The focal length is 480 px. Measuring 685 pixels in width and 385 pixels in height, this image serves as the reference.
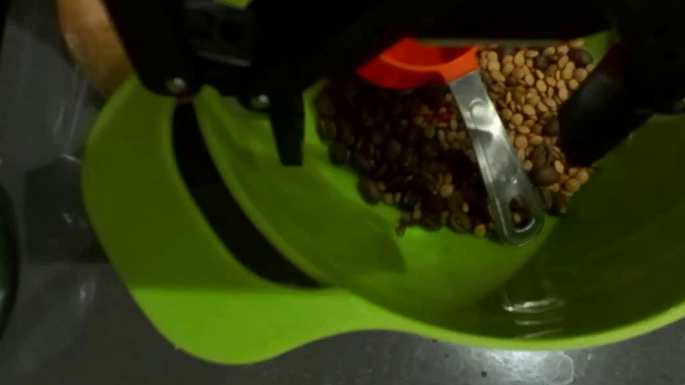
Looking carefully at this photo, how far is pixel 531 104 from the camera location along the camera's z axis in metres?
0.28

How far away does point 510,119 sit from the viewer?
27.4cm

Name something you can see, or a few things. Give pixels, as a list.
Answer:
- beans [396, 149]
- green bowl [448, 270]

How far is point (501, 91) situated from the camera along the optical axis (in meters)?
0.28

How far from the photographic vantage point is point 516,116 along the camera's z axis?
27.5 cm
